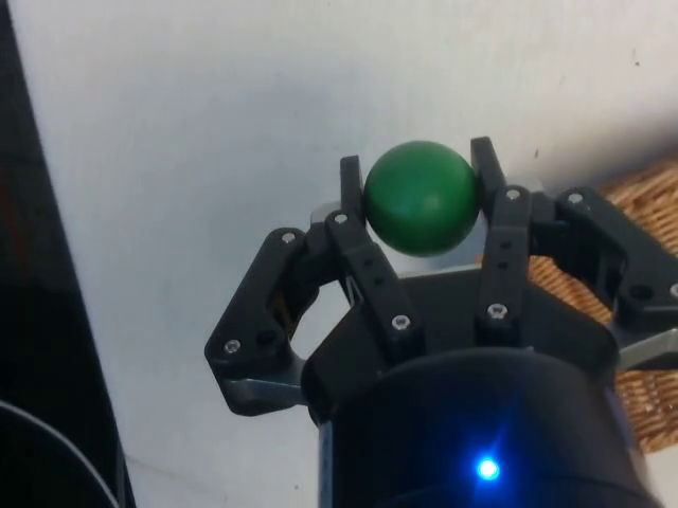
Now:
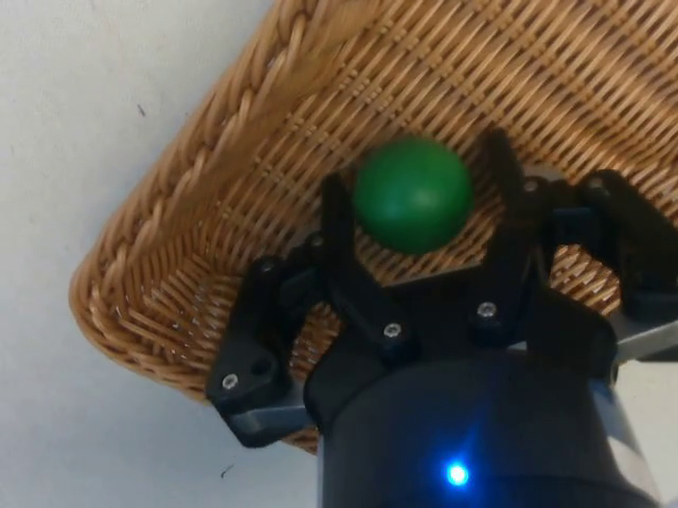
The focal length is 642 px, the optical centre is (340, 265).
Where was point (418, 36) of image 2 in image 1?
out of view
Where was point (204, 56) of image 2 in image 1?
[602, 136]
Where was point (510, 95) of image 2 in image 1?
out of view
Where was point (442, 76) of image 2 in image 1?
out of view
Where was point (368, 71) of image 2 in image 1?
out of view
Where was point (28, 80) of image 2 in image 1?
[482, 109]
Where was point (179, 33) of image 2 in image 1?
[598, 117]
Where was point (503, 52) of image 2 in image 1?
out of view
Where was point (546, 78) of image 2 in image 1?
out of view
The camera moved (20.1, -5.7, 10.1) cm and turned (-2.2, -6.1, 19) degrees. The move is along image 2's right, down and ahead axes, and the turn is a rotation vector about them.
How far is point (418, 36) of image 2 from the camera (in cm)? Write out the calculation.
In image 1: out of view, so can't triangulate
Estimated depth ~ 23.2 cm
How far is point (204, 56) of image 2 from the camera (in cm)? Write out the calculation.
In image 1: (602, 136)
Lens distortion: small
Corrected for the turn = (602, 136) rotated by (2.2, 6.1, -19) degrees = (623, 9)
Disparity in x = 623 - 204 = 419 px
Pixels from centre = 623 - 340 = 283 px
Depth = (focal length * move right - pixels from centre * move ahead) / disparity = (642 * 20.1 - 283 * 10.1) / 419 = (12904.2 - 2858.3) / 419 = 10045.9 / 419 = 24.0 cm
